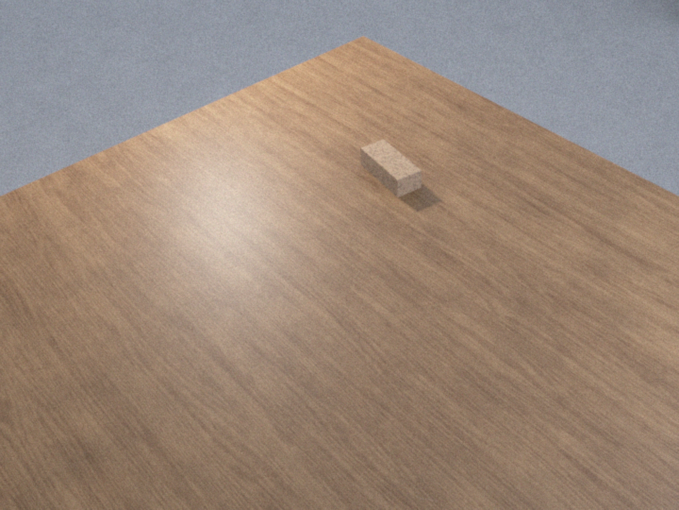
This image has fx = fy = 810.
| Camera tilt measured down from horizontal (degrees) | 42 |
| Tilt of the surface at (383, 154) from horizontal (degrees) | 0 |
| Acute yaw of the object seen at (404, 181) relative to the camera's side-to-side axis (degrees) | 58 |
